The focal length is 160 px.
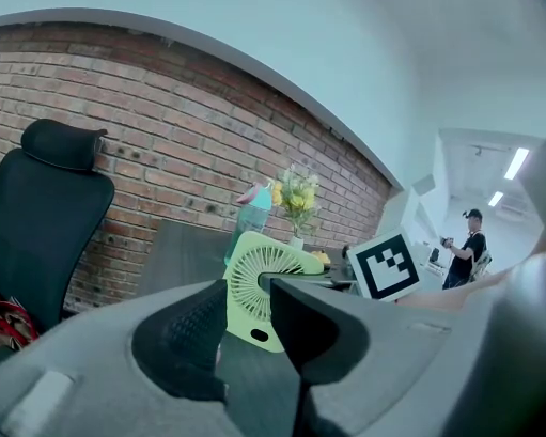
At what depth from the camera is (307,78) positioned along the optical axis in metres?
0.524

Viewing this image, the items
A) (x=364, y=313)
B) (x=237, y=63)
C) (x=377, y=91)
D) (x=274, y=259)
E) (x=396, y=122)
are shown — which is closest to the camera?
(x=364, y=313)

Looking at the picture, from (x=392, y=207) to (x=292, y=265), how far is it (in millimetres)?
1624

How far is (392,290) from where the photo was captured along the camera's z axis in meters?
0.136

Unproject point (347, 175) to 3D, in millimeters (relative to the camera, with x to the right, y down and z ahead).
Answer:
(504, -277, 1014)

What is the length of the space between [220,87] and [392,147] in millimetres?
1210

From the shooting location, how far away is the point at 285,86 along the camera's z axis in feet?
1.744

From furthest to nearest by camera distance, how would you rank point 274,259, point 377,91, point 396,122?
point 396,122
point 377,91
point 274,259

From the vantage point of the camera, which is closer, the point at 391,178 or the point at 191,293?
the point at 191,293

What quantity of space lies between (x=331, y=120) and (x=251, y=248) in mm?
773

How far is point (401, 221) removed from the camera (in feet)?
4.304

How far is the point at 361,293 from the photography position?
14.6 centimetres

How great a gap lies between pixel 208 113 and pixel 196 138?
112mm

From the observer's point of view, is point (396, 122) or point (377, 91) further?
point (396, 122)

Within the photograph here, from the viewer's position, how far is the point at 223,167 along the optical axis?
620mm

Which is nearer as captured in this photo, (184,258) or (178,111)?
(184,258)

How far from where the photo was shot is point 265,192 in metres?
0.426

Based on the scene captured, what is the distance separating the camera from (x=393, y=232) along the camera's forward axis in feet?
0.477

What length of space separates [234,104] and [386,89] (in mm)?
1092

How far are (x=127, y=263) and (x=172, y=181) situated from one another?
422 millimetres

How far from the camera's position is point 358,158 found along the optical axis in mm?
1025

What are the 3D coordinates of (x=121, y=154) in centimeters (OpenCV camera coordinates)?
(-54.7, -22.2, 40.7)

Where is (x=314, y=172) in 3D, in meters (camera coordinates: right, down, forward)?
(0.235, -0.252, 0.865)
